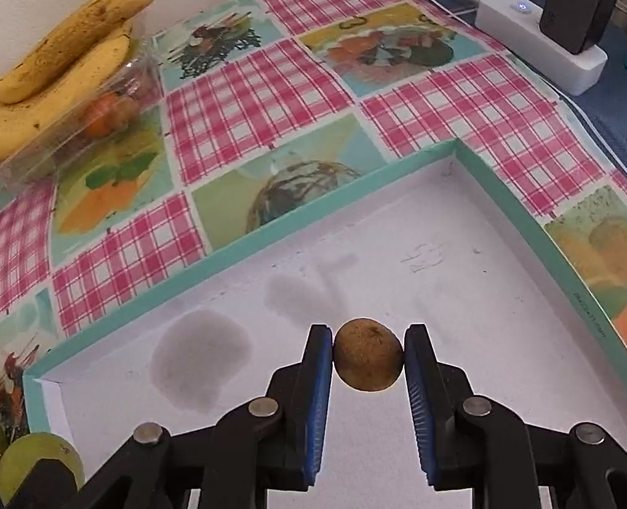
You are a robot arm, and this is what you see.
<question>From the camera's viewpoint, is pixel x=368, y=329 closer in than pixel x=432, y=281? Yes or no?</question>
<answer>yes</answer>
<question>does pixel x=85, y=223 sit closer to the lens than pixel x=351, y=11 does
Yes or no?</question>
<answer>yes</answer>
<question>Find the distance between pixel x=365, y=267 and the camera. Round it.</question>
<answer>18 cm</answer>
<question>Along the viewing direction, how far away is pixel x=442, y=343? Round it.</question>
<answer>16 cm</answer>
